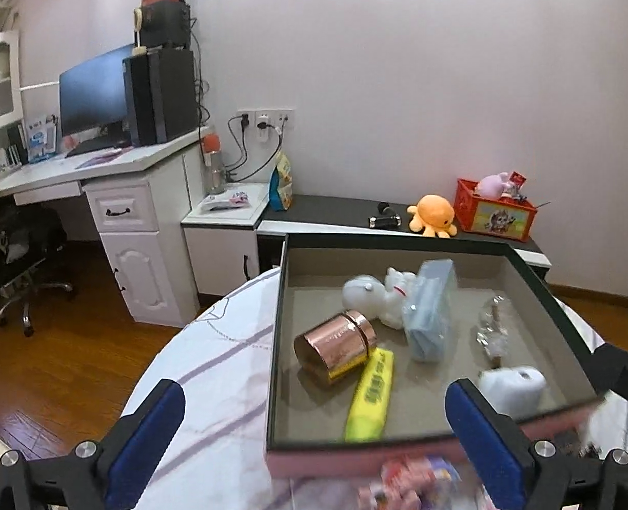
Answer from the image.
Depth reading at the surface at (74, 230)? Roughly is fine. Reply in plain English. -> The depth at the surface at (74, 230) is 1.68 m.
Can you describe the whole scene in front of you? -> I see a room with a wooden floor, where a large open box holding several small items sits on a table with a white, marble-patterned surface. Behind it, a desk with a monitor stands on the left, and low furniture with toys and other objects runs along a plain wall. My two gripper fingers show at the bottom of the view.
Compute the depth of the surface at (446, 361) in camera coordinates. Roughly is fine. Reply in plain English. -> The surface at (446, 361) sits 0.26 m from the camera.
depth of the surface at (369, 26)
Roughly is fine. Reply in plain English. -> From the viewpoint of this photo, the surface at (369, 26) is 1.00 m away.
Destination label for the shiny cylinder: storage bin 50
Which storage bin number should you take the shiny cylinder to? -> I should take it to storage bin 50.
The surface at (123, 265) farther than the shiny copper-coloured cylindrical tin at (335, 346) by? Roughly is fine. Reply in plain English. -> Relative to the camera, the surface at (123, 265) is deeper than the shiny copper-coloured cylindrical tin at (335, 346) by 0.83 m.
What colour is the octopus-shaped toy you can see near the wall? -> The octopus-shaped toy is orange.
